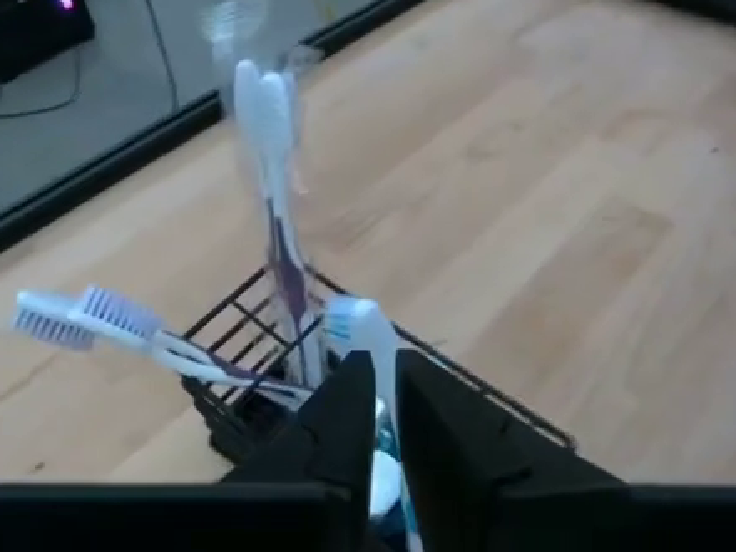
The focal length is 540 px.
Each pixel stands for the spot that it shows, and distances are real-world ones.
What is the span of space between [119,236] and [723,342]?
41.2 cm

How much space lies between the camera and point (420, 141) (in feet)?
1.503

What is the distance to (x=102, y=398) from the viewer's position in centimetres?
31.7

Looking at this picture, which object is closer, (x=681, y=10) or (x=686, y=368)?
(x=686, y=368)

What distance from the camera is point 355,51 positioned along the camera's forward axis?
54.4cm

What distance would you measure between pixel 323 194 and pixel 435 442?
0.356 m

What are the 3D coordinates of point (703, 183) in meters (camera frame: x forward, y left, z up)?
(0.424, -0.251, 0.070)

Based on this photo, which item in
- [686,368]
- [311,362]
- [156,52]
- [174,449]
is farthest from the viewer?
[156,52]

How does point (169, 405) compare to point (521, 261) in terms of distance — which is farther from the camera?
point (521, 261)

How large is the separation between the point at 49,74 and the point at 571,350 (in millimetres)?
2382

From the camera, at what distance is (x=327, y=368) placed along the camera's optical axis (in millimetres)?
250

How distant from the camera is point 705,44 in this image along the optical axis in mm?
535

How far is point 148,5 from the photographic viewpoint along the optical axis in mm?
2345

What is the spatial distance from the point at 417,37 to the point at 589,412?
0.409 m

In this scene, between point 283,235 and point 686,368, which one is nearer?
point 283,235

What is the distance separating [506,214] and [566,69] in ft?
0.667

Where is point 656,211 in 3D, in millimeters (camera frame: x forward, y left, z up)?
(407, -208, 47)

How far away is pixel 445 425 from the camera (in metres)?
0.074

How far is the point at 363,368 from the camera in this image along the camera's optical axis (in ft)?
0.311

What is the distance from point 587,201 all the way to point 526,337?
0.133 m

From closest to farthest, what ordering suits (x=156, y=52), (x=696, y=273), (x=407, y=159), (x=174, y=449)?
(x=174, y=449) < (x=696, y=273) < (x=407, y=159) < (x=156, y=52)

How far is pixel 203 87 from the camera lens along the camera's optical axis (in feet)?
6.467

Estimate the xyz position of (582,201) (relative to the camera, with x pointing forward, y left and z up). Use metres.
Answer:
(0.414, -0.159, 0.055)
